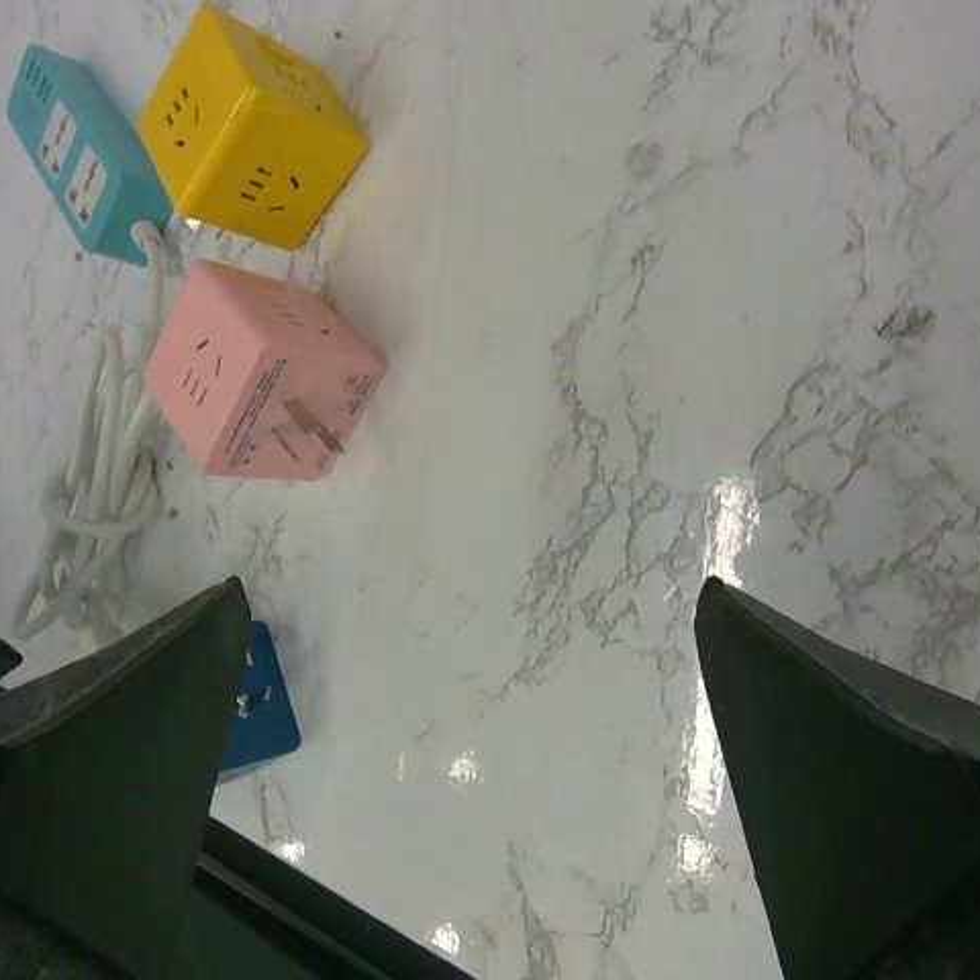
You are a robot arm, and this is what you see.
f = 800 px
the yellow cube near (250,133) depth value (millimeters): 292
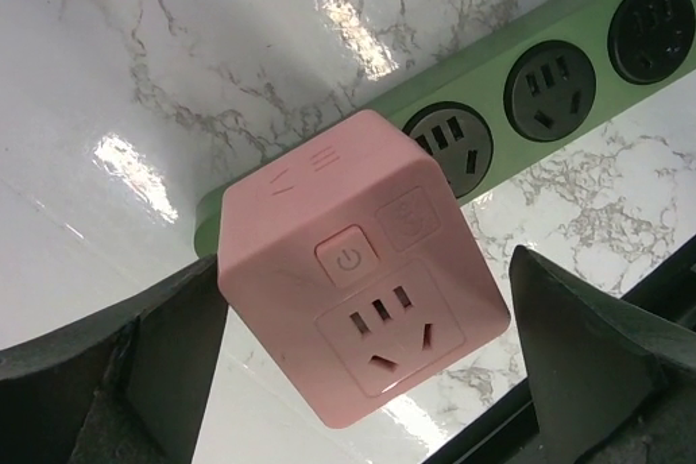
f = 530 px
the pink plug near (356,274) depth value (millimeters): 128
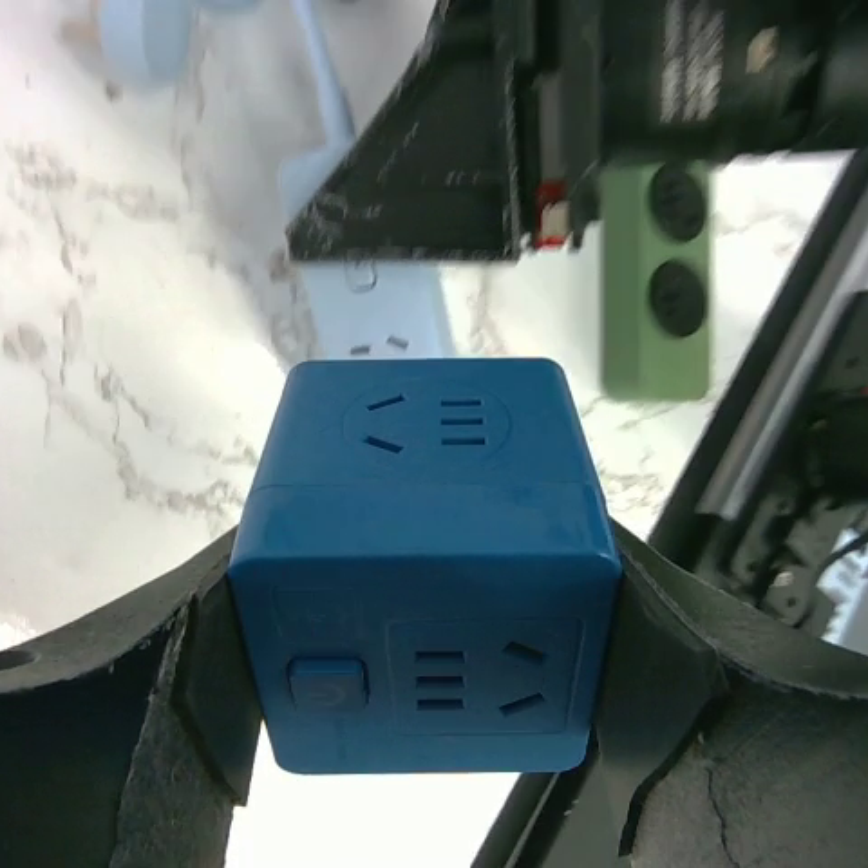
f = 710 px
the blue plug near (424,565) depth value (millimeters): 104
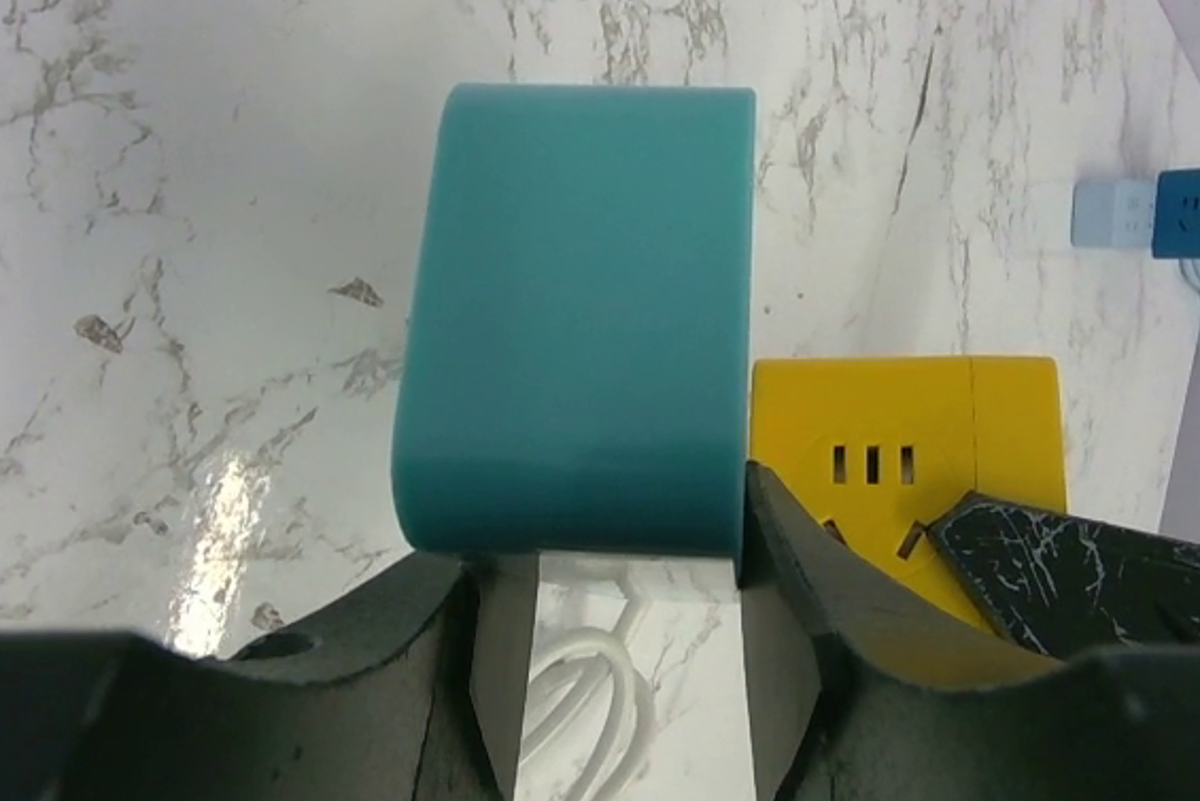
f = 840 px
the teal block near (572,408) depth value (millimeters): 86
